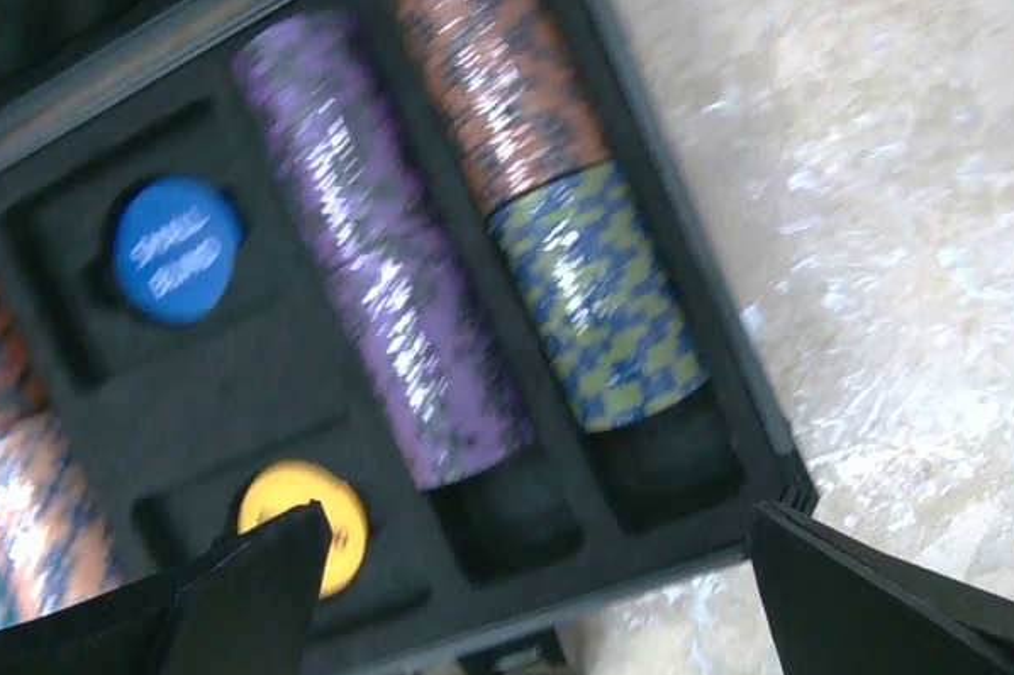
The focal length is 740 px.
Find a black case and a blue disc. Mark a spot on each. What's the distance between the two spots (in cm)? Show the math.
Black case: at (53, 29), depth ≈ 22.8 cm
Blue disc: at (178, 229), depth ≈ 25.0 cm
Difference across the image ≈ 6.7 cm
Depth difference = 25.0 − 22.8 = 2.2 cm
Distance = √(difference across the image² + depth difference²) = √(6.7² + 2.2²) = 7.1 cm
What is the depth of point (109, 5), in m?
0.225
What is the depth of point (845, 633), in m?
0.100
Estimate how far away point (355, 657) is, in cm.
24.2
